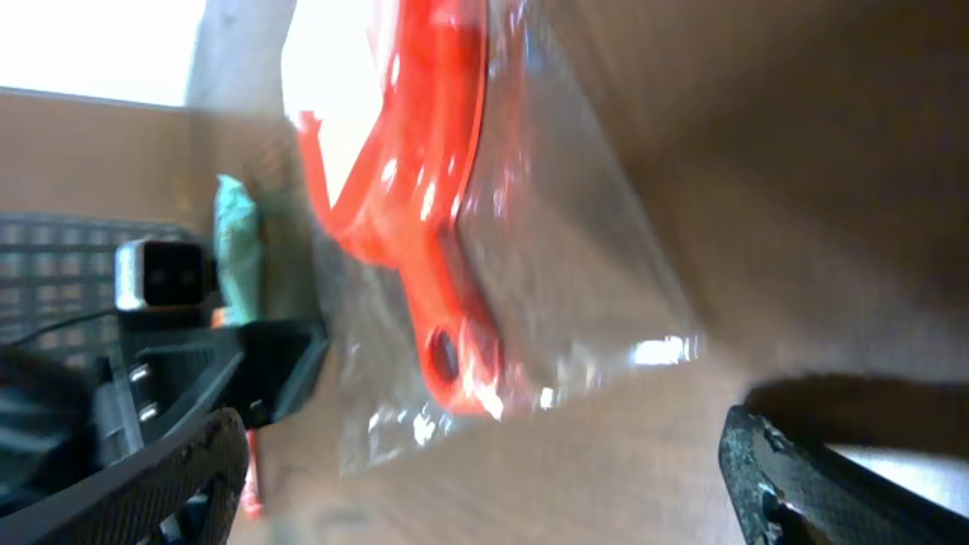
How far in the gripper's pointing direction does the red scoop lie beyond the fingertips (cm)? 10.1cm
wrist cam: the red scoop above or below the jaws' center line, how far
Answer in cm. 1.5cm up
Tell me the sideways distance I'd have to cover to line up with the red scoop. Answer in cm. 3.3cm to the left
